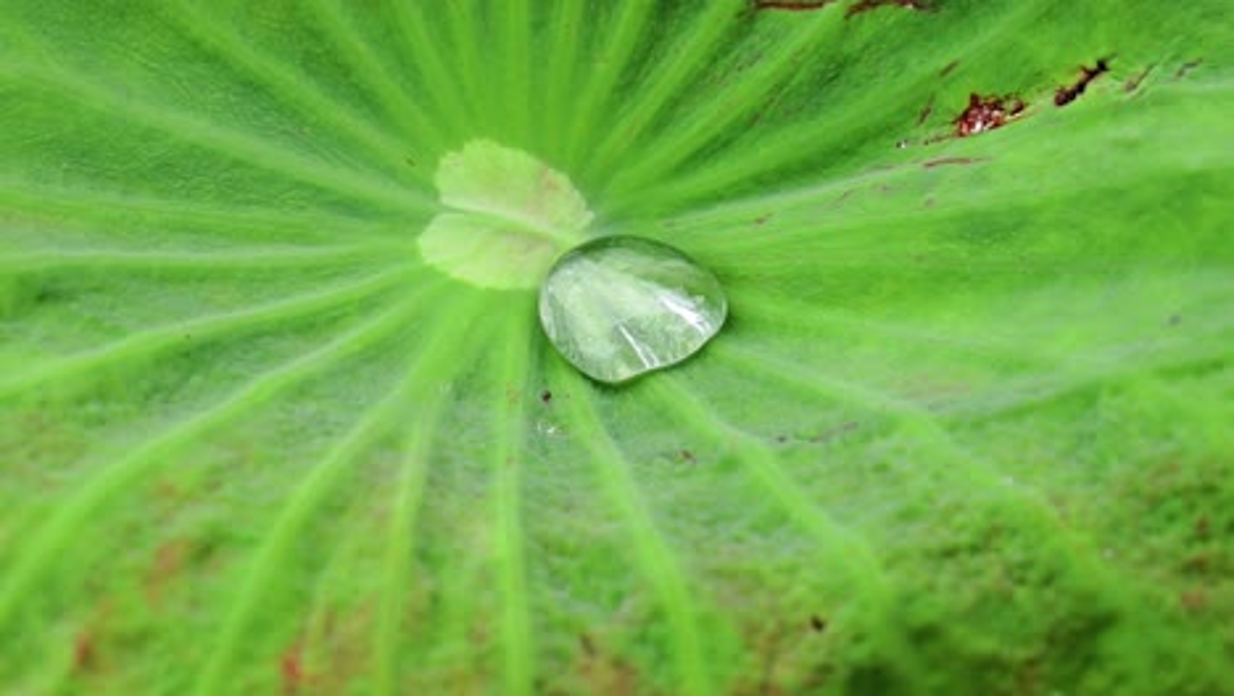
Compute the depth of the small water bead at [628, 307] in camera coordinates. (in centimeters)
22.7 centimeters
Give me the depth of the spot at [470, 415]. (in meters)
0.218 meters
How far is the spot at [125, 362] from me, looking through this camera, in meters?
0.212 meters
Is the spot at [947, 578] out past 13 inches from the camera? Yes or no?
No
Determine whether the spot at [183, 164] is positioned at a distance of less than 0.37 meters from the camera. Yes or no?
Yes
